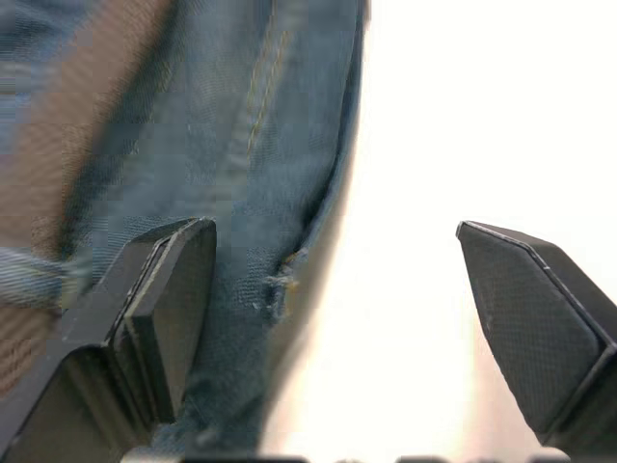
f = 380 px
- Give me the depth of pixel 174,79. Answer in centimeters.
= 12.6
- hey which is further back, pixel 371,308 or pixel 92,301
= pixel 371,308
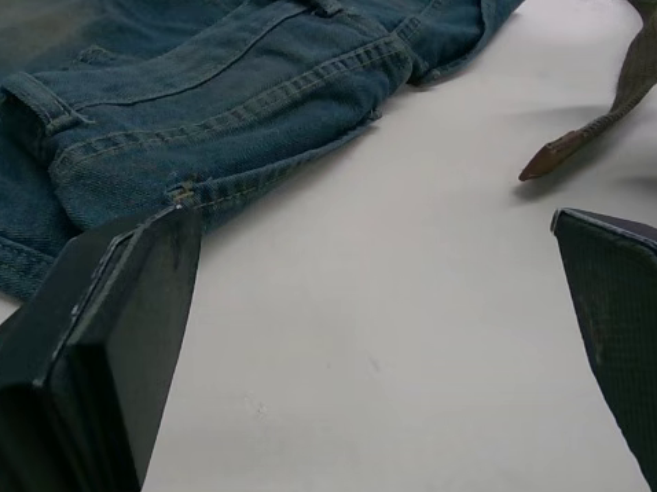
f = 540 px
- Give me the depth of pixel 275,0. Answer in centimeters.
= 31.5
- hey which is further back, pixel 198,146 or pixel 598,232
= pixel 198,146
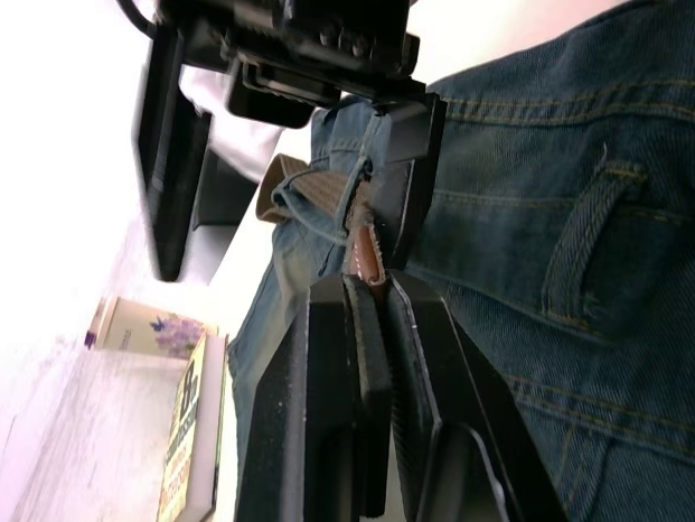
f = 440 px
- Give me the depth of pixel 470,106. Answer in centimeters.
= 25.8
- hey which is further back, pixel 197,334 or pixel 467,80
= pixel 197,334
